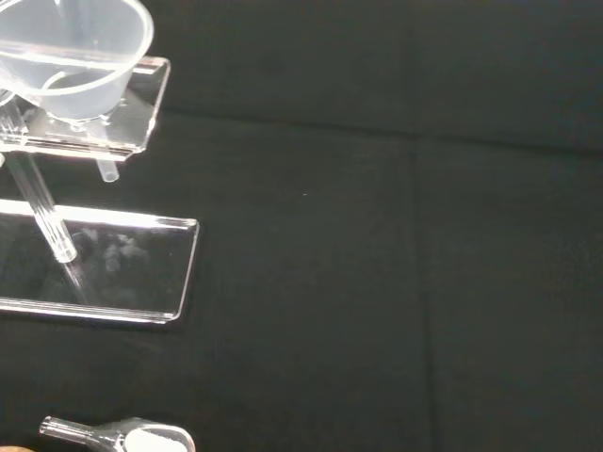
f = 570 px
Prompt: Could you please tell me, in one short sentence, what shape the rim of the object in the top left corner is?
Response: Its rim is round.

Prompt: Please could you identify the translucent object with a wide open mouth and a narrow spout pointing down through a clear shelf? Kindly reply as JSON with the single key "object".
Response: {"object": "funnel"}

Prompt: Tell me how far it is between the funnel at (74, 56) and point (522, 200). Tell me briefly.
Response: I get 41.1 cm.

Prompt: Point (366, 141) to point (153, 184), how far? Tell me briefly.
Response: That's roughly 21.3 cm.

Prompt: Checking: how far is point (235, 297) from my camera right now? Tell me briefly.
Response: About 46.6 cm from the camera.

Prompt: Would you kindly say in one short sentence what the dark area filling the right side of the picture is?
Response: It is a plain black surface.

